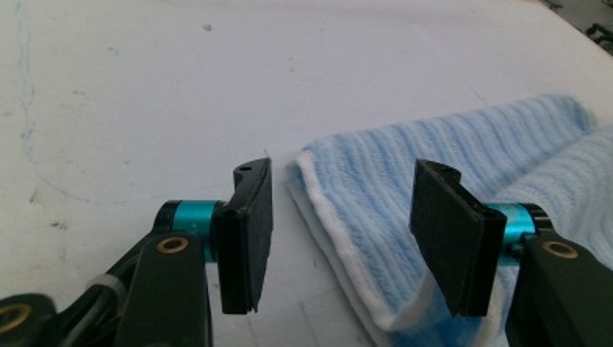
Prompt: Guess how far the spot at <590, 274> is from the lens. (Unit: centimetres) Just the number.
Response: 6.0

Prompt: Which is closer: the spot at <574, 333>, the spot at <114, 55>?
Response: spot at <574, 333>

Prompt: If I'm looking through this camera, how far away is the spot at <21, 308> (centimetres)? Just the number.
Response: 5.3

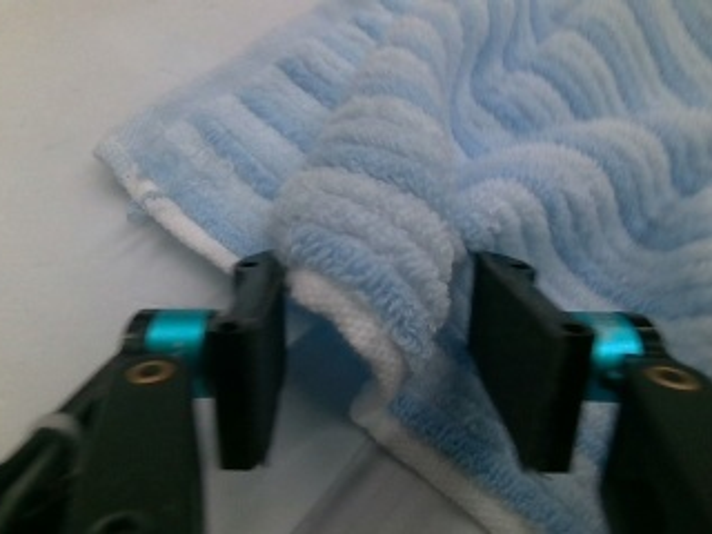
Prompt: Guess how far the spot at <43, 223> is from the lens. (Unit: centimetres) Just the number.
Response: 11.2

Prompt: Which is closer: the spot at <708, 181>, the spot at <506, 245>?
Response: spot at <506, 245>

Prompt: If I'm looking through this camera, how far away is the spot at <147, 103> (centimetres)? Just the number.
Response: 13.7

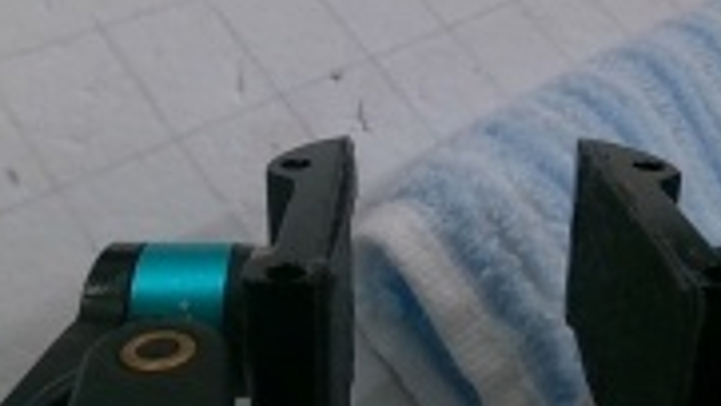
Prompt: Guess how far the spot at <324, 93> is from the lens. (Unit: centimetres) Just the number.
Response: 14.4

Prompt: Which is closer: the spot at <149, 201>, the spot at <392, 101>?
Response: spot at <149, 201>

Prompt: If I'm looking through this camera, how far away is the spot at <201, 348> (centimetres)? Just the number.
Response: 7.1

